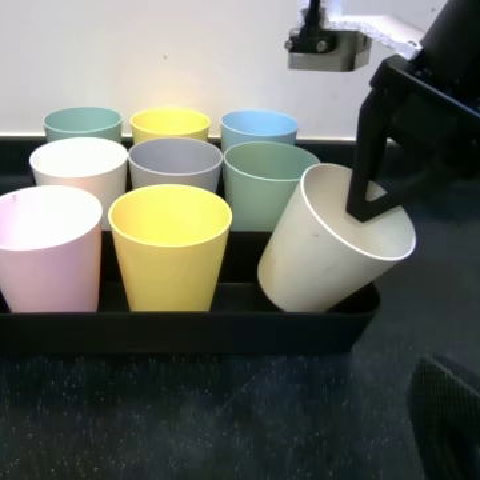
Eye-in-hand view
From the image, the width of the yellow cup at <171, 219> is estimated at 0.06 m.
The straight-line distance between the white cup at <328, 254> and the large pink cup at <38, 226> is 0.18 m.
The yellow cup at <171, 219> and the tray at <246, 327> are 0.09 m apart.
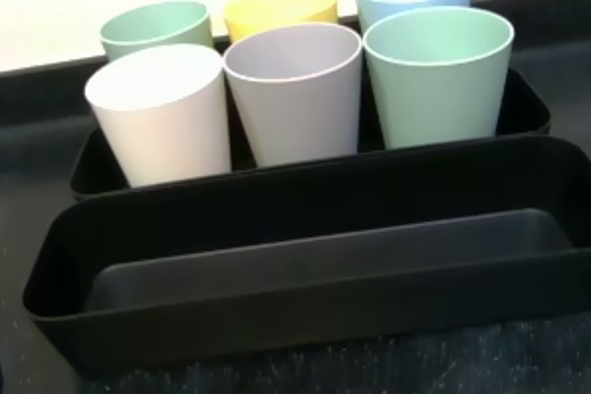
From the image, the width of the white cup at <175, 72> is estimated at 0.07 m.
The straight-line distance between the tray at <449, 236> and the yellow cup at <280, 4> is 0.19 m.
